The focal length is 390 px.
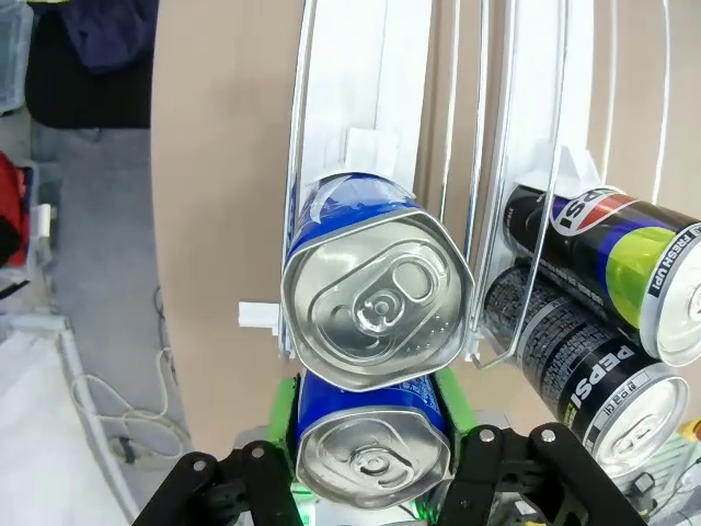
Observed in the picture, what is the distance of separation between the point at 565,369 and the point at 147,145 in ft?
3.99

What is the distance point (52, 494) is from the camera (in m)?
1.02

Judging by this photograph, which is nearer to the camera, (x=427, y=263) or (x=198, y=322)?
(x=427, y=263)

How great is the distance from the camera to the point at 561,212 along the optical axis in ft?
0.55

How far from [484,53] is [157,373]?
4.657 ft

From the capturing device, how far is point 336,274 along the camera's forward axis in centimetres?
10.0

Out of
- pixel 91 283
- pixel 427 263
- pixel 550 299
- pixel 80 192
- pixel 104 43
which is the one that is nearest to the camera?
pixel 427 263

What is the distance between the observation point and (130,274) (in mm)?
1151

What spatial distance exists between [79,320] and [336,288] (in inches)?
58.62

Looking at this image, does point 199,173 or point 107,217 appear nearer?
point 199,173

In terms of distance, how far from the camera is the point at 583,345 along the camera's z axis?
155 millimetres

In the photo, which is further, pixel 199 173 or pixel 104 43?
pixel 104 43

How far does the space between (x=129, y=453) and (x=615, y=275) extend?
5.913ft

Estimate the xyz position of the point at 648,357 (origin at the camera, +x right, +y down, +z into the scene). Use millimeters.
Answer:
(118, 30, 129)

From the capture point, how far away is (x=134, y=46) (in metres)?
0.54

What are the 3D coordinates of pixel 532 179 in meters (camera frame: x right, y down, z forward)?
(0.108, -0.064, 0.223)

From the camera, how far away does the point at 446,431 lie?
115 millimetres

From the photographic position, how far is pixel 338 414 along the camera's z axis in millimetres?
107

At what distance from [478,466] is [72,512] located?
1818 mm

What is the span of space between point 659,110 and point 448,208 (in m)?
0.20

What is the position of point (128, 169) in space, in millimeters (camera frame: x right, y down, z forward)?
(-703, -348, 1039)

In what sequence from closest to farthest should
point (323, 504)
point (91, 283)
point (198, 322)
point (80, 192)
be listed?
1. point (198, 322)
2. point (323, 504)
3. point (80, 192)
4. point (91, 283)

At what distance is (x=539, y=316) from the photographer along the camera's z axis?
0.623 feet
